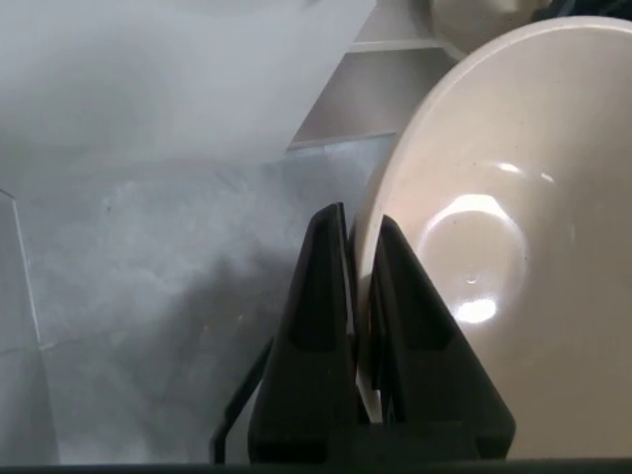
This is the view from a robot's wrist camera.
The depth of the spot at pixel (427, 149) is 14 cm.
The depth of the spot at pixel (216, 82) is 40 cm.
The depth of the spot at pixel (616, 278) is 17 cm.
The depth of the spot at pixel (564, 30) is 12 cm.
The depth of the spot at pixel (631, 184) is 16 cm.
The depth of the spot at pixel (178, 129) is 49 cm.
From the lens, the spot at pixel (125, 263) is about 74 cm away.
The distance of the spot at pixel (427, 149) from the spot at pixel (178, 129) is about 42 cm.
